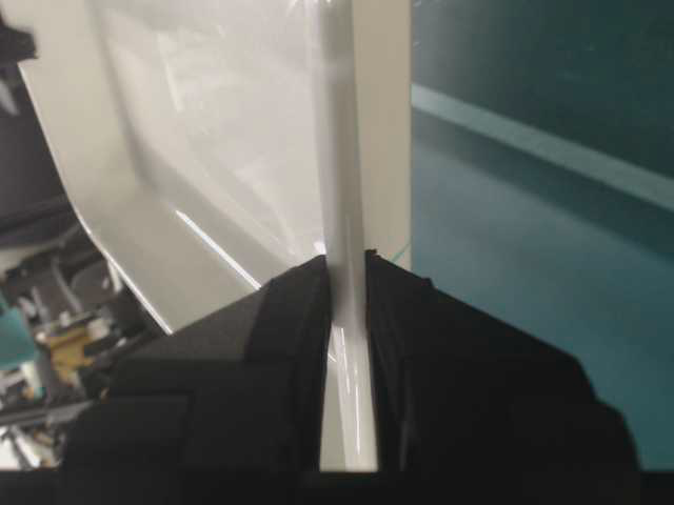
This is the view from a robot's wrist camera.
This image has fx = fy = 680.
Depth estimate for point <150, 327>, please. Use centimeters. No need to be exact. 91
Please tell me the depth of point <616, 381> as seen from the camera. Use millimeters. 306
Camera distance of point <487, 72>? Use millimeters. 303
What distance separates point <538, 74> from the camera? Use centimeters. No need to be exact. 28
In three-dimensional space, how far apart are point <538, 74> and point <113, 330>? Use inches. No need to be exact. 30
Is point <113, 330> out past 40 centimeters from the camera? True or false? True.
